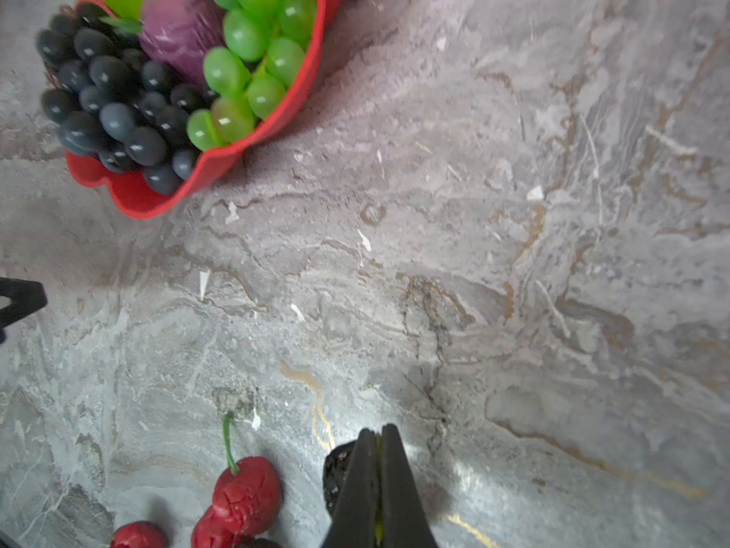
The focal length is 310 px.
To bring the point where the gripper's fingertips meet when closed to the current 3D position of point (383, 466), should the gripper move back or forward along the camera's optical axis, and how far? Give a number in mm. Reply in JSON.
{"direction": "back", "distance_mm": 20}

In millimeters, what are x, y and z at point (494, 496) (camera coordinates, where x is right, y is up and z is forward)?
(52, -83, 122)

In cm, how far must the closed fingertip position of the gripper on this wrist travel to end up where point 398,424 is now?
5.2

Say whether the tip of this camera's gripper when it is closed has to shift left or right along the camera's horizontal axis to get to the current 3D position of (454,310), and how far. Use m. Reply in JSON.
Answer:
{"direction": "right", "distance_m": 0.038}

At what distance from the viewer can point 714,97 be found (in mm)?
102

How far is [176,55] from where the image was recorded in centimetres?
16.8

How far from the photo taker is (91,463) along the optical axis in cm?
25.6

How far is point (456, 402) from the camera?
0.433 feet

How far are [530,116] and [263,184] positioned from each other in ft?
0.498

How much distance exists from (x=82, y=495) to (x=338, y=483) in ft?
0.918

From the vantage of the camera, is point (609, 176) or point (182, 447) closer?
point (609, 176)

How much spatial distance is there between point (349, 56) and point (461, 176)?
9.8 centimetres

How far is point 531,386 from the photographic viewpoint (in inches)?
4.71

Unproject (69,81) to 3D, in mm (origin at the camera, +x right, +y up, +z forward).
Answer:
(-165, 101, 174)

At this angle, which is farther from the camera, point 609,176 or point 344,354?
point 344,354

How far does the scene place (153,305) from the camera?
0.237 m

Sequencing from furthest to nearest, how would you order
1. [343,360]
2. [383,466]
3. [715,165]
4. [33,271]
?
[33,271] → [343,360] → [715,165] → [383,466]

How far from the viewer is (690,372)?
3.91 inches

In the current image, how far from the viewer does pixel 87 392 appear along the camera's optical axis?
0.269 metres

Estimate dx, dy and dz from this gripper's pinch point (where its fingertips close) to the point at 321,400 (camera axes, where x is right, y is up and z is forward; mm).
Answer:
(-24, -13, 67)

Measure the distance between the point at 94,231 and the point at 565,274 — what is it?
37.1 cm

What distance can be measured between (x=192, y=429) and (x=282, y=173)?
16.6 cm

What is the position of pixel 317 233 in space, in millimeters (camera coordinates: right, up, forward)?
(-27, 21, 173)

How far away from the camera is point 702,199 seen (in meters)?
0.101

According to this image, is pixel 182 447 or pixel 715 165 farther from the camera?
pixel 182 447

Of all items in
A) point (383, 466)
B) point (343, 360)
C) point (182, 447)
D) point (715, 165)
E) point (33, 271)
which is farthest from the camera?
point (33, 271)

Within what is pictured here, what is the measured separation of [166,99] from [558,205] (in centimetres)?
20.7
